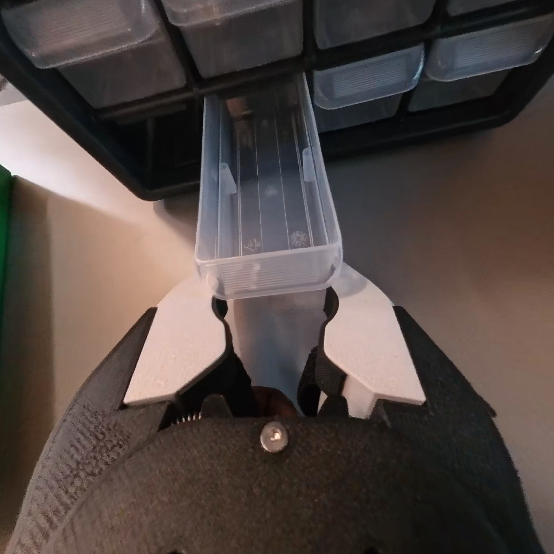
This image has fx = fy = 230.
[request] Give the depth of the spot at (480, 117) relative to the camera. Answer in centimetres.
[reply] 14.6
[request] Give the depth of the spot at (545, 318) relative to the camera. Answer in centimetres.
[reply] 12.3
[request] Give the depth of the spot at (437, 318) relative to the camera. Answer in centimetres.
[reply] 13.1
